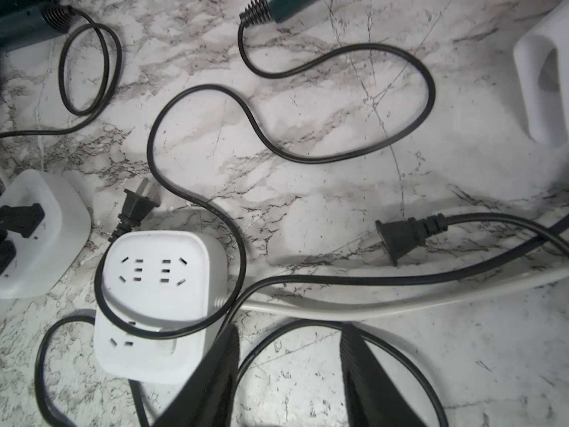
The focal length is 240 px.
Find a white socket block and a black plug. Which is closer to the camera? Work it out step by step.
White socket block: pixel (46, 251), depth ≈ 21.8 cm
Black plug: pixel (405, 234), depth ≈ 15.1 cm
Compare the depths: 15.1 < 21.8
Answer: black plug
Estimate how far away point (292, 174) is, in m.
0.20
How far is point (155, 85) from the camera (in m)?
0.27
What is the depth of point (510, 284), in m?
0.15
